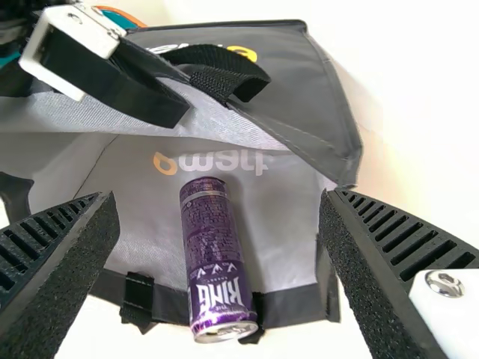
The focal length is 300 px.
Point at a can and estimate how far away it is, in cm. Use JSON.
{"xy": [220, 295], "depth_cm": 23.5}
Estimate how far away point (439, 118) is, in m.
0.36
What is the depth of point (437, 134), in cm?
38.1
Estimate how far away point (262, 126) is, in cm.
17.5
